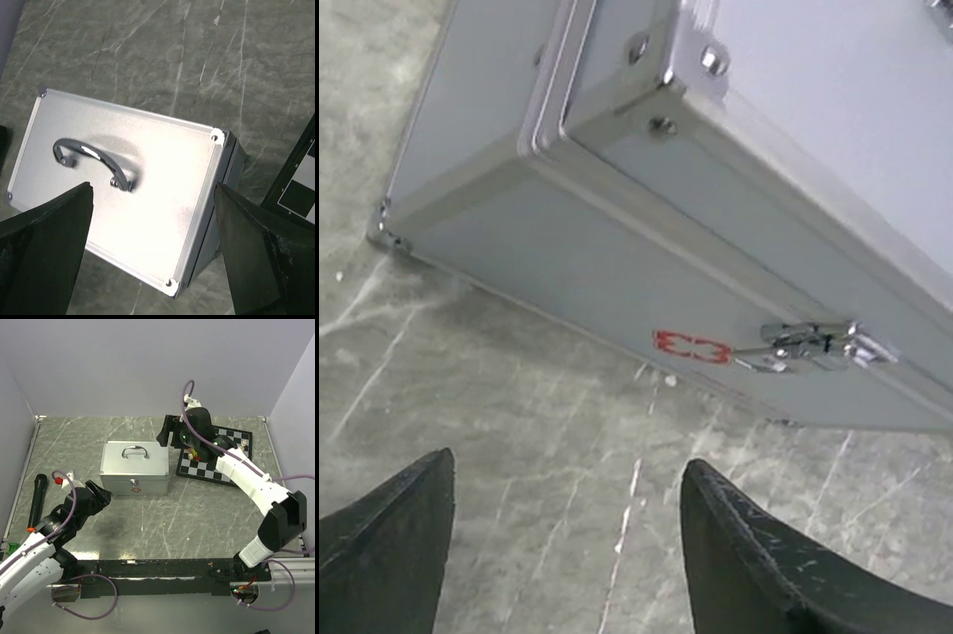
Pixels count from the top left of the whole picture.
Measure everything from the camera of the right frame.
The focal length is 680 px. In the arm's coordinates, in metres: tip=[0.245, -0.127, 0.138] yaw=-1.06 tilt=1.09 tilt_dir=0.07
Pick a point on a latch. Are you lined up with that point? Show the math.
Latch: at (814, 342)
Going straight down, the gripper lands at: (363, 449)
Gap right in the picture ≈ 0.105 m
Gap up in the picture ≈ 0.038 m
Picture right, in the arm's axes = (cos(yaw), sin(yaw)) = (cos(-1.06), sin(-1.06)) = (0.489, -0.872)
Picture up, in the arm's axes = (-sin(yaw), cos(yaw)) = (0.872, 0.489)
Move = gap right × picture right + gap up × picture up = 0.105 × (0.489, -0.872) + 0.038 × (0.872, 0.489) = (0.084, -0.073) m
Target = tip + move = (0.245, -0.127) + (0.084, -0.073) = (0.329, -0.200) m
Distance to move = √(0.084² + (-0.073)²) = 0.111 m
Lined up (within 0.02 m)? 0.111 ≥ 0.02, so no
